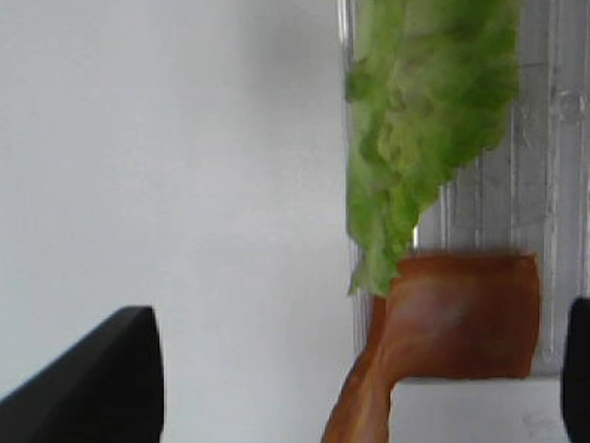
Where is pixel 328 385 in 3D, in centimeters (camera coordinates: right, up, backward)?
(1.2, -5.6, -25.6)

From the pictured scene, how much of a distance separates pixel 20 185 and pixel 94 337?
14.7cm

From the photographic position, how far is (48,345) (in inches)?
10.25

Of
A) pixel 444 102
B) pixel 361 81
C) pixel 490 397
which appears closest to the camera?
pixel 361 81

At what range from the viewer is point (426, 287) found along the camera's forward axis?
235 mm

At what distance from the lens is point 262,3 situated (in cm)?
21.4

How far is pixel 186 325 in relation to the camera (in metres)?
0.253

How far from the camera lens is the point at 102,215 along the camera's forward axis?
0.242 metres

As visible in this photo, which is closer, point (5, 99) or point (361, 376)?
point (361, 376)

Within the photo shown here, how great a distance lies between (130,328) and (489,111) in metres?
0.140

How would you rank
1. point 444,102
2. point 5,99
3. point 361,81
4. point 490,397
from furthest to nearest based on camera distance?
point 490,397, point 5,99, point 444,102, point 361,81

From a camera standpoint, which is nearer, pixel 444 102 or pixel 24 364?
pixel 444 102

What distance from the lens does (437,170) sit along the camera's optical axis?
21.9 centimetres

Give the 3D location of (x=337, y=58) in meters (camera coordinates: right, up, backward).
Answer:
(0.013, 0.049, -0.217)

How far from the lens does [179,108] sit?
0.227 m

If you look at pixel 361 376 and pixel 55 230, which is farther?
pixel 55 230

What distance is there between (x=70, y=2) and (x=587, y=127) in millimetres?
159

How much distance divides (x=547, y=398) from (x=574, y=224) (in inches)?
2.49

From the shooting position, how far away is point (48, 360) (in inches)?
10.33

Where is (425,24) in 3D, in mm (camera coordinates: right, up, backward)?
(37, 56, -204)

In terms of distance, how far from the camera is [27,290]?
0.832 ft

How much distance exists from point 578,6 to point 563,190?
0.056m

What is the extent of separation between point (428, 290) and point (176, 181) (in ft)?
0.286
